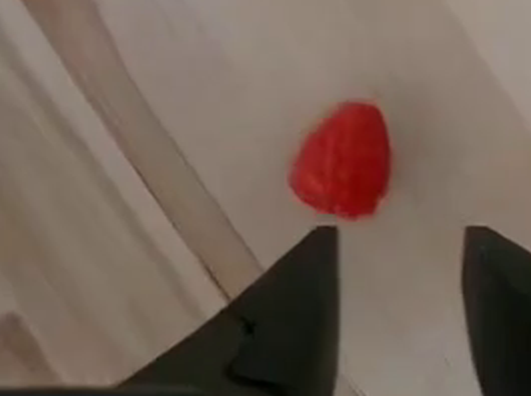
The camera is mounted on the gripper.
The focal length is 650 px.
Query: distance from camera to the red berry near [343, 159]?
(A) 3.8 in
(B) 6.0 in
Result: B
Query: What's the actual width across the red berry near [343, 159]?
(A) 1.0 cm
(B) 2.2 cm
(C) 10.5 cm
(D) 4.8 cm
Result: B
